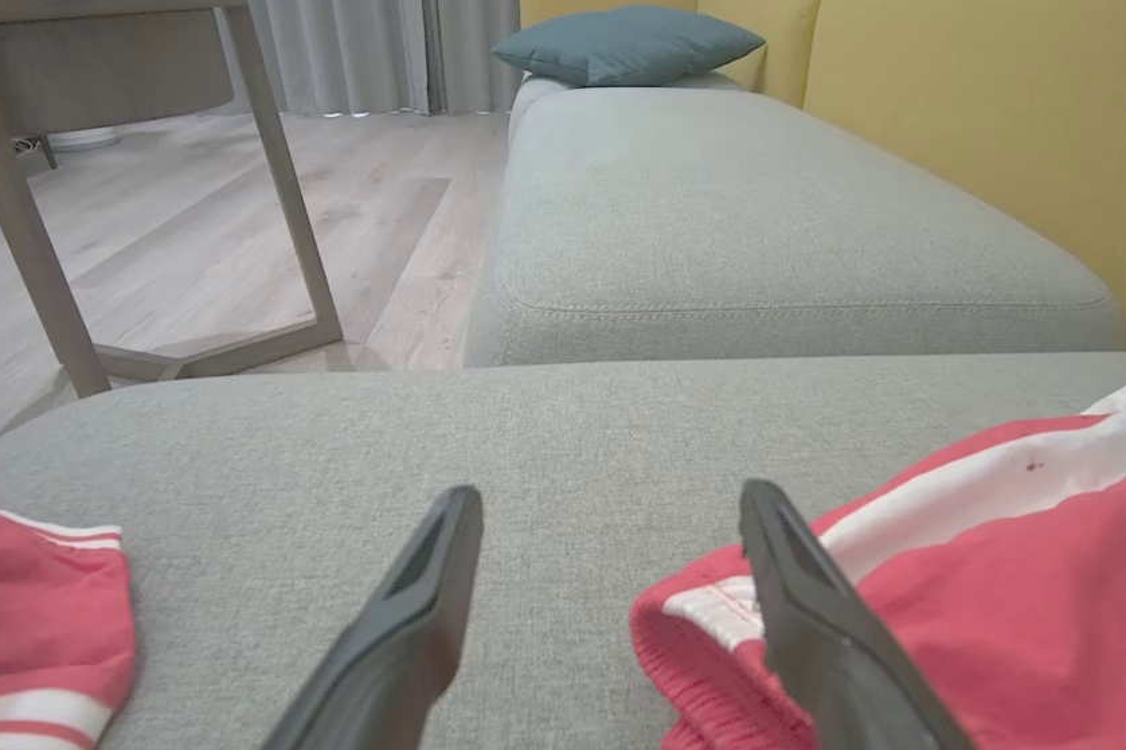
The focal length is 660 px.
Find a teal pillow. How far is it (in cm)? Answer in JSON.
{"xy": [640, 43], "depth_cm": 142.3}
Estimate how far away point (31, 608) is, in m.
0.18
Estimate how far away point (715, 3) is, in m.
2.07
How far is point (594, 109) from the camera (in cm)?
109.0
